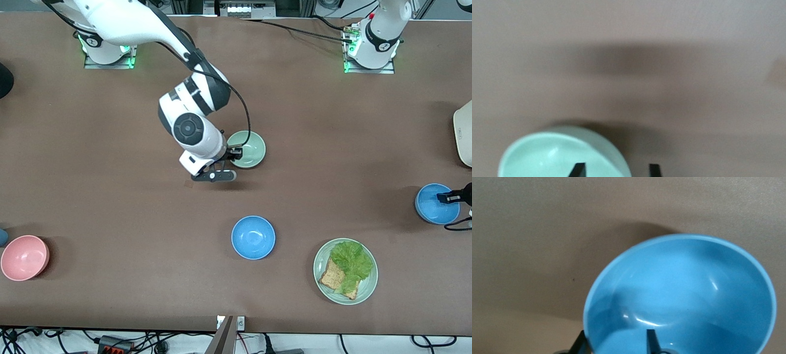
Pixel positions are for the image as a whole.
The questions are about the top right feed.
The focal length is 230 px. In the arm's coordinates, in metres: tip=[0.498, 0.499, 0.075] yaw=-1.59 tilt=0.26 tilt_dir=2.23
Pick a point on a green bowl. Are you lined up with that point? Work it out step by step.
Green bowl: pixel (531, 166)
Going straight down, the gripper lands at: (637, 129)
Offset right in the picture ≈ -0.115 m
Offset up in the picture ≈ -0.043 m
Picture right, in the arm's axes = (cos(yaw), sin(yaw)) = (cos(-1.59), sin(-1.59)) = (-0.019, -1.000)
Picture up, in the arm's axes = (-sin(yaw), cos(yaw)) = (1.000, -0.019)
Move = offset right × picture right + offset up × picture up = -0.115 × (-0.019, -1.000) + (-0.043) × (1.000, -0.019) = (-0.041, 0.116) m
Goal = tip + move = (0.498, 0.499) + (-0.041, 0.116) = (0.457, 0.615) m
Distance to move = √((-0.041)² + 0.116²) = 0.123 m
Lined up (within 0.02 m)? 0.123 ≥ 0.02, so no
